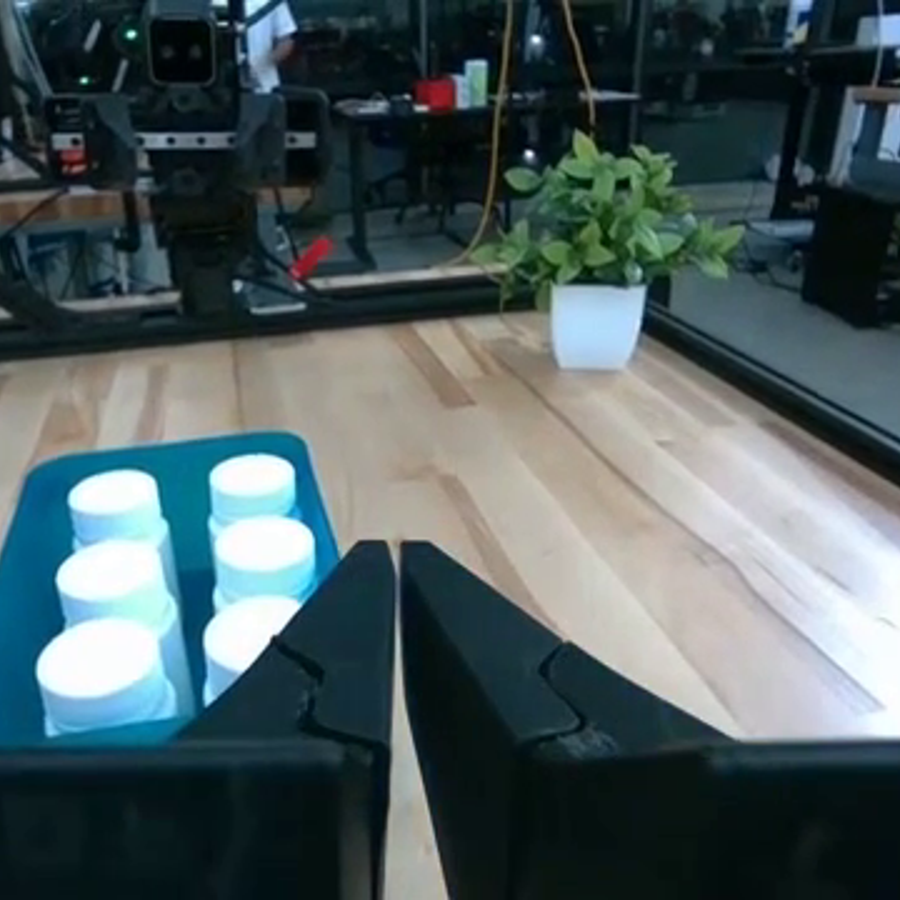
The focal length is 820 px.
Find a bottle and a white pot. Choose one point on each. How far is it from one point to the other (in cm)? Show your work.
Bottle: at (106, 688), depth: about 21.7 cm
White pot: at (596, 313), depth: about 58.0 cm
Difference across the image: about 29.5 cm
Depth difference = 58.0 - 21.7 = 36.3 cm
Straight-line distance = sqrt(difference across the image^2 + depth difference^2) = sqrt(29.5^2 + 36.3^2) = 46.8 cm
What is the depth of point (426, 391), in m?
0.594
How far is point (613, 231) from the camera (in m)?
0.544
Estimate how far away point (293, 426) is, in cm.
55.2
